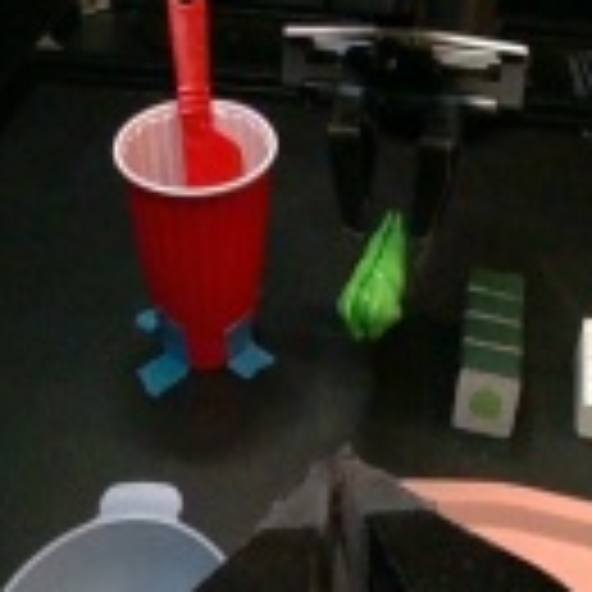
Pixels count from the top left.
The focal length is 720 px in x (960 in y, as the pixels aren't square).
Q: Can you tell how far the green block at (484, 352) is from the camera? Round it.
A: That's 19 inches.
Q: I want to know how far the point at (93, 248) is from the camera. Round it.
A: Roughly 25 inches.
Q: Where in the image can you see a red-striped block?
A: I don't see a red-striped block.
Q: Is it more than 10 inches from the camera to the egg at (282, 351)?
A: I can't spot any egg.
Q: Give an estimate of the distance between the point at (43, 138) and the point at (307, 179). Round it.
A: Just about 11 inches.
